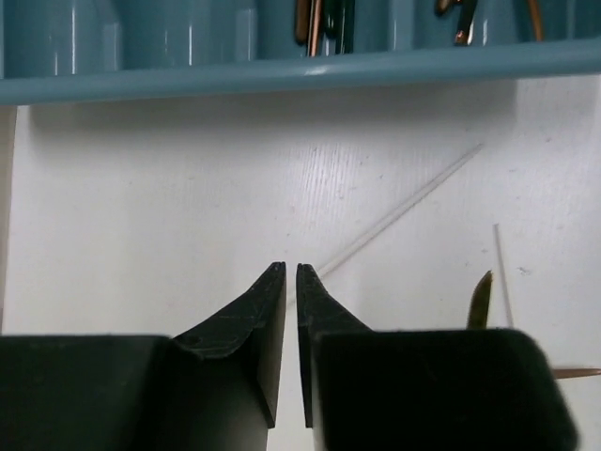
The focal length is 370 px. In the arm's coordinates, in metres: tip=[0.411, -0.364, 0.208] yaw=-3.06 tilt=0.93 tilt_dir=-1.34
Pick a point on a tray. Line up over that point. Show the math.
Tray: pixel (69, 51)
Spot straight below the gripper: (339, 254)
Offset right in the picture ≈ -0.249 m
Offset up in the picture ≈ 0.194 m
Picture right, in the arm's axes = (cos(yaw), sin(yaw)) = (cos(-3.06), sin(-3.06)) = (-0.997, -0.082)
Picture up, in the arm's axes = (-sin(yaw), cos(yaw)) = (0.082, -0.997)
Move = offset right * picture right + offset up * picture up = -0.249 * (-0.997, -0.082) + 0.194 * (0.082, -0.997) = (0.264, -0.173) m
New position = tip + move = (0.411, -0.364) + (0.264, -0.173) = (0.675, -0.537) m
Length of the move = sqrt(0.264^2 + (-0.173)^2) = 0.316 m
Lined up to begin with (within 0.02 m)? 0.316 >= 0.02, so no
